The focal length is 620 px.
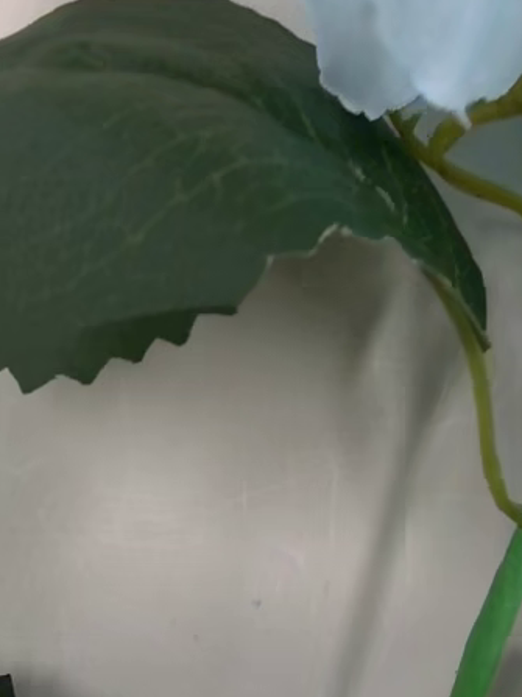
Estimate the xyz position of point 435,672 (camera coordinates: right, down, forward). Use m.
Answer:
(0.030, 0.055, 0.100)

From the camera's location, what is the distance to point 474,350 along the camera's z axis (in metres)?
0.10

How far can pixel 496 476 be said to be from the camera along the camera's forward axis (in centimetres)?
10.2

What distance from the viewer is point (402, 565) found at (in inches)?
4.02

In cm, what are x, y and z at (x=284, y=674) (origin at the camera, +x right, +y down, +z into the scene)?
(0.4, 5.6, 10.1)

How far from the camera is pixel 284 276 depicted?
10.9 cm

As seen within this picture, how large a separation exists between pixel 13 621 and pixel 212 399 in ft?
0.17

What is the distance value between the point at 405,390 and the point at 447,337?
1.2 centimetres

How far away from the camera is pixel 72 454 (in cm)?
10.7

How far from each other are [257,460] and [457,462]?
1.35 inches

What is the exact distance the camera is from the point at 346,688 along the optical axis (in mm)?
100

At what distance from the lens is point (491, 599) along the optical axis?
0.10m

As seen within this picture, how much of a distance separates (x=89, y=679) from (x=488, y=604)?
69mm

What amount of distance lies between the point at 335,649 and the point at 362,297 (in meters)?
0.06

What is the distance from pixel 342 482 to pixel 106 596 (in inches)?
1.79

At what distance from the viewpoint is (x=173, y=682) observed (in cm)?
10.2

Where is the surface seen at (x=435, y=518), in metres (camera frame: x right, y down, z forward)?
(0.030, 0.029, 0.103)

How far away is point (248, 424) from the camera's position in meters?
0.11
